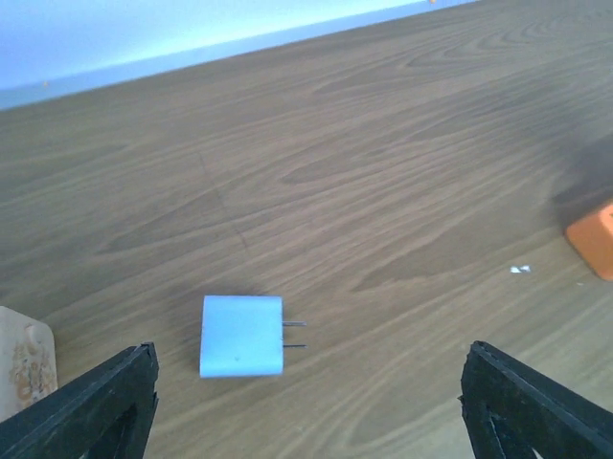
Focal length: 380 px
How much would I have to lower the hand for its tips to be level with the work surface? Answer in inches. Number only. 5.1
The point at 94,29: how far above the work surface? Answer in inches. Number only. 0.9
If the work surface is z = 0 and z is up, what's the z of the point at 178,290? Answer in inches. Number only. 0.0
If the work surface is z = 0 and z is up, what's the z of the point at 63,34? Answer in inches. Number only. 0.9
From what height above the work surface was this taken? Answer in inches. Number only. 9.0
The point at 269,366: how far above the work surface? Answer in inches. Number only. 1.0
